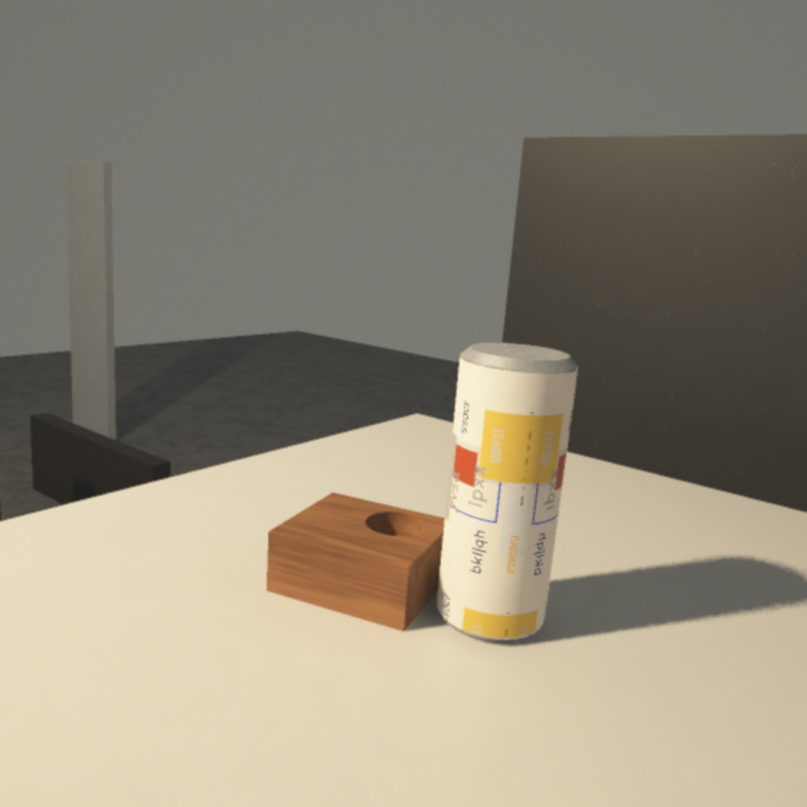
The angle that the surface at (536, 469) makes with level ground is 90°.
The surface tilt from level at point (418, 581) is 90°.
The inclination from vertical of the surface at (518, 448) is 0°.
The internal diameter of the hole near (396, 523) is 3 cm.
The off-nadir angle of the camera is 77°.
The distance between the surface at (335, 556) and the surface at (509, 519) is 9 cm.
